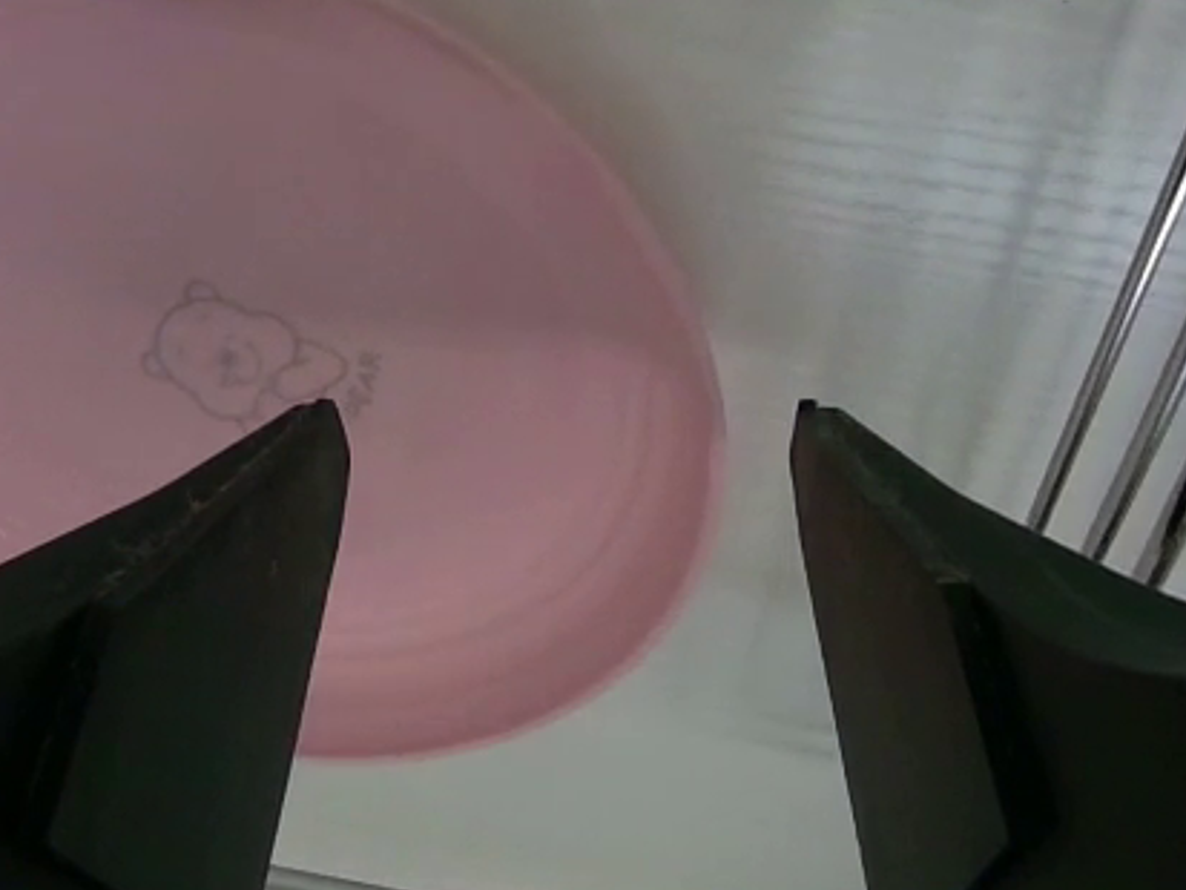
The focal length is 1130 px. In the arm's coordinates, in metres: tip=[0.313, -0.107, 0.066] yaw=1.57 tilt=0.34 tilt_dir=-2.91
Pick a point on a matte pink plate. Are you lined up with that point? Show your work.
Matte pink plate: pixel (58, 199)
Where the gripper would land: (598, 229)
Error right in the image ≈ -0.100 m
Error up in the image ≈ 0.001 m
Image right, in the arm's axes = (cos(yaw), sin(yaw)) = (cos(1.57), sin(1.57)) = (0.001, 1.000)
Image up, in the arm's axes = (-sin(yaw), cos(yaw)) = (-1.000, 0.001)
Move = error right × image right + error up × image up = -0.100 × (0.001, 1.000) + 0.001 × (-1.000, 0.001) = (-0.001, -0.100) m
Goal = tip + move = (0.313, -0.107) + (-0.001, -0.100) = (0.312, -0.207) m
Length of the move = √((-0.001)² + (-0.100)²) = 0.100 m
Lined up (within 0.02 m)? 0.100 ≥ 0.02, so no
